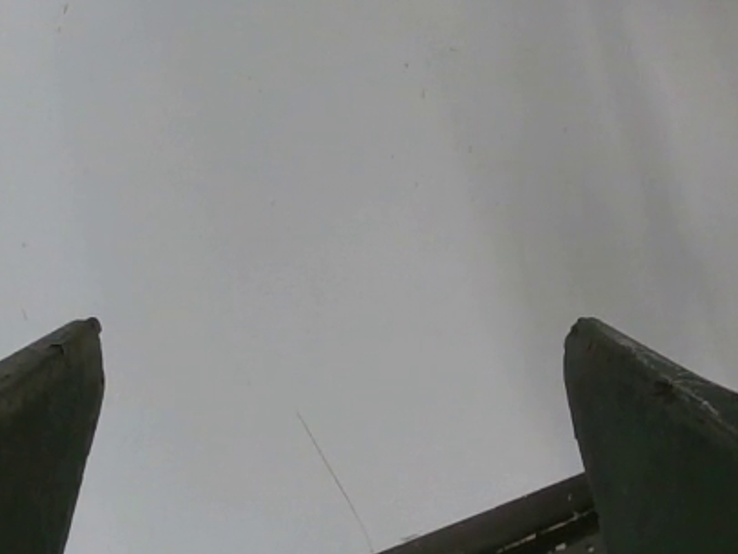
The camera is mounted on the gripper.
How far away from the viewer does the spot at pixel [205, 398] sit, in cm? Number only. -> 34
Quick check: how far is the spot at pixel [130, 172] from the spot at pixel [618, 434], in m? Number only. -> 0.27
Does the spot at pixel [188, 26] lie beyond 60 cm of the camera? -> No
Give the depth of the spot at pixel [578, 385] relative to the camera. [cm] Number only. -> 14
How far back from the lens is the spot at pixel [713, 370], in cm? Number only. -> 51
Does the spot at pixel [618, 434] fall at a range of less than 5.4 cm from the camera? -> No
